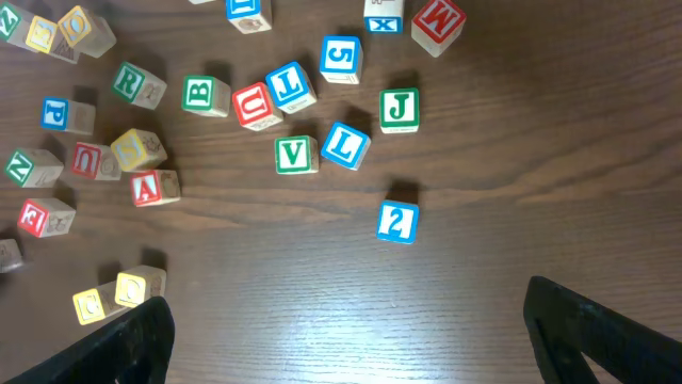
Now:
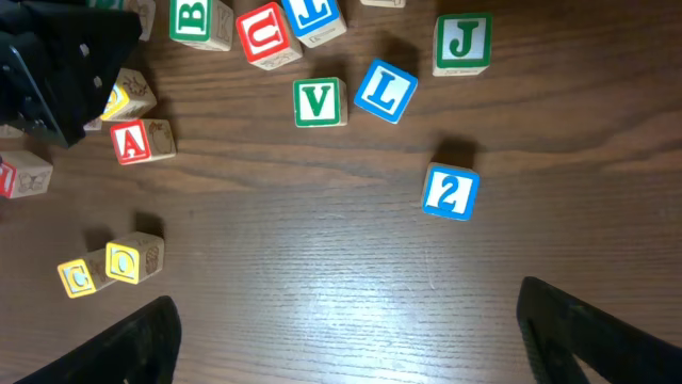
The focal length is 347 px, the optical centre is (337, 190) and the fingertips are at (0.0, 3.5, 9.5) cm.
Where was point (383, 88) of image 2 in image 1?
[342, 143]
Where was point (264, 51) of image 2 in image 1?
[253, 117]
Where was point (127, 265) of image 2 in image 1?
[134, 292]
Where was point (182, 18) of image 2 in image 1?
[192, 94]
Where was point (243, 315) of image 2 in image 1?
[232, 338]
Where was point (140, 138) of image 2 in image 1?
[153, 184]
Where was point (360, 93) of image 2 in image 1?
[325, 147]
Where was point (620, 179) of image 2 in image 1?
[531, 209]
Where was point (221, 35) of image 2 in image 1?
[221, 106]
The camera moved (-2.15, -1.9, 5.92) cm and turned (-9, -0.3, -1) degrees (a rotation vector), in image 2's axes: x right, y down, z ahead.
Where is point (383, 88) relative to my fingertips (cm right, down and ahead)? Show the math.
Same point in image 1: (342, 143)
Lens distortion: small
With the camera's turn undone = (342, 143) rotated by (9, 0.3, 1) degrees = (345, 86)
Disparity in x = 345 - 383 = -38 px
Pixels from centre = 345 - 337 = 8 px
Depth = (focal length · move right - pixels from centre · move ahead) / disparity = (347 · (-2.15) - 8 · 5.92) / (-38) = (-746.05 - 47.36) / (-38) = -793.41 / (-38) = 20.9 cm
Right of the camera = (x - centre x) · depth / focal length = (383 - 337) · 20.9 / 347 = 2.8 cm
Down from the camera = (y - centre y) · depth / focal length = (88 - 190) · 20.9 / 347 = -6.1 cm
Offset = (right, down, depth) - fingertips = (2.8, -6.1, 20.9) - (0.0, 3.5, 9.5) = (2.8, -9.6, 11.4) cm
Would closing now pinch that exact spot? no
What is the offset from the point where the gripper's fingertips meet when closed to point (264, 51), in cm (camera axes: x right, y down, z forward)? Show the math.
Same point in image 1: (253, 117)
Lens distortion: small
With the camera's turn undone = (253, 117) rotated by (9, 0.3, 1) degrees = (253, 56)
Disparity in x = 253 - 264 = -11 px
Pixels from centre = 253 - 337 = -84 px
Depth = (focal length · move right - pixels from centre · move ahead) / disparity = (347 · (-2.15) - (-84) · 5.92) / (-11) = (-746.05 - (-497.28)) / (-11) = -248.77 / (-11) = 22.6 cm
Right of the camera = (x - centre x) · depth / focal length = (264 - 337) · 22.6 / 347 = -4.8 cm
Down from the camera = (y - centre y) · depth / focal length = (51 - 190) · 22.6 / 347 = -9.1 cm
Offset = (right, down, depth) - fingertips = (-4.8, -9.1, 22.6) - (0.0, 3.5, 9.5) = (-4.8, -12.6, 13.1) cm
Would closing now pinch that exact spot? no
